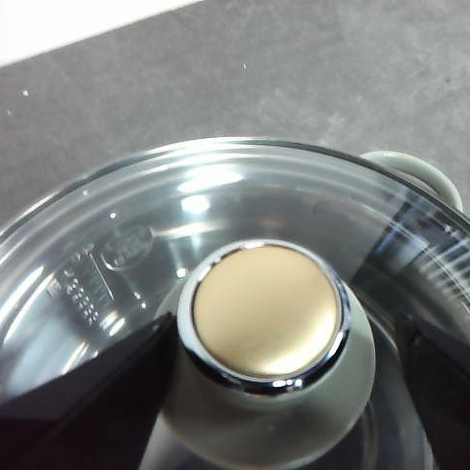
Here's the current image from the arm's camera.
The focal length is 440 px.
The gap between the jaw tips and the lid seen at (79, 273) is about 0.113m.
